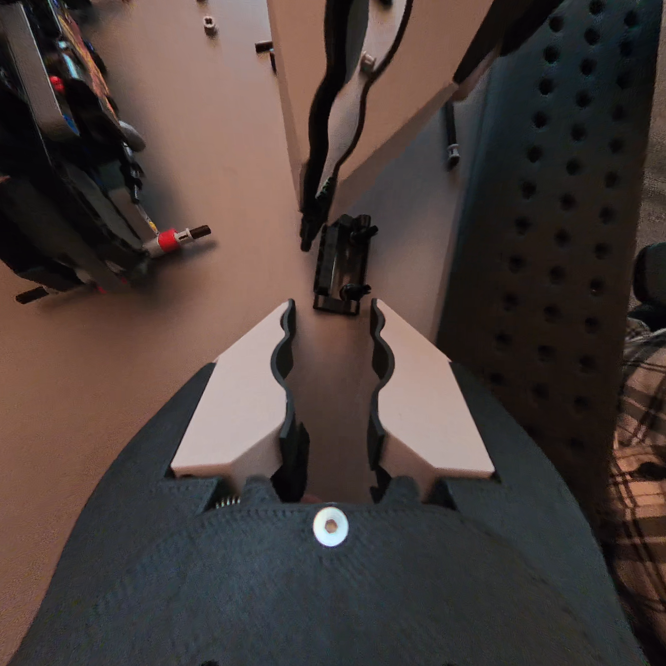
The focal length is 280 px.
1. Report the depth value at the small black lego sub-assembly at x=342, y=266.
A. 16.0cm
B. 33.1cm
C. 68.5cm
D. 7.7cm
A
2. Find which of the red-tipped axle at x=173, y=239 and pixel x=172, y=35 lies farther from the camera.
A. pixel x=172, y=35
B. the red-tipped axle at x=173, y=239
A
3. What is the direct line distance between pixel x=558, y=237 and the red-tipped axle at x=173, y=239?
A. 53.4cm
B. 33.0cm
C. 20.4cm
C
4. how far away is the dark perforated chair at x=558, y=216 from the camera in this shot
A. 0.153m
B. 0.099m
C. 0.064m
A
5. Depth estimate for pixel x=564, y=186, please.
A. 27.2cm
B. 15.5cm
B
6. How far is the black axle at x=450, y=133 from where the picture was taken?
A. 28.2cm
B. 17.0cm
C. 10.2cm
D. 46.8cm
B
